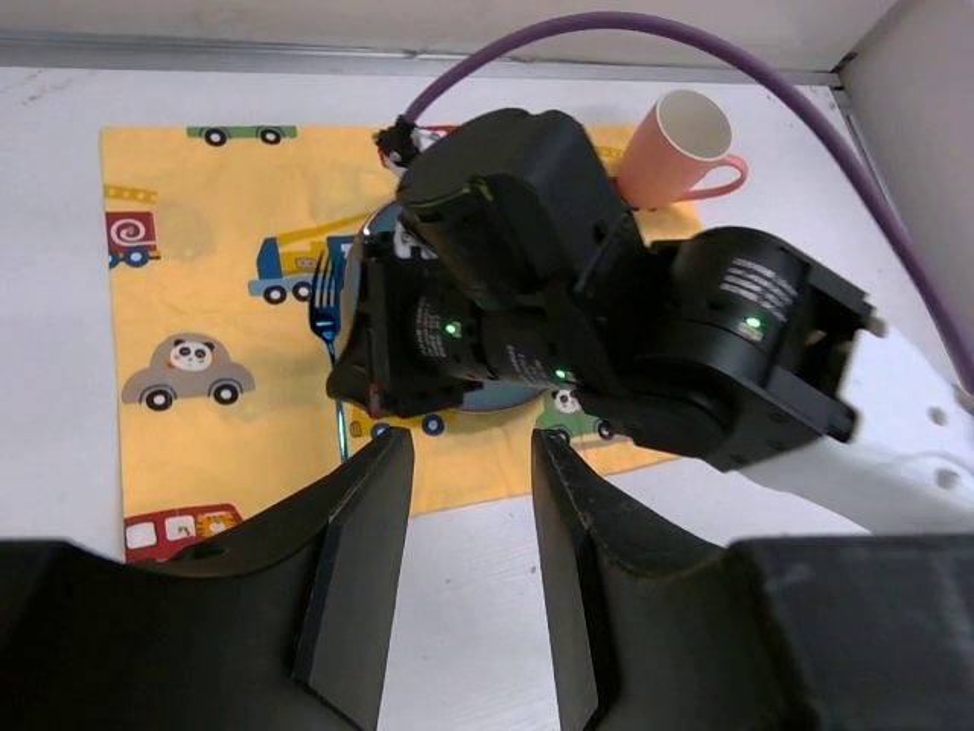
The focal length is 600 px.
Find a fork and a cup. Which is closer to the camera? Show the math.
Fork: at (323, 303), depth ≈ 50.0 cm
Cup: at (681, 140), depth ≈ 58.7 cm
Depths: 50.0 < 58.7
Closer to the camera: fork
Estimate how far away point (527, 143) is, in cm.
19.9
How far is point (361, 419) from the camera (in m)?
0.48
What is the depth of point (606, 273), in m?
0.23
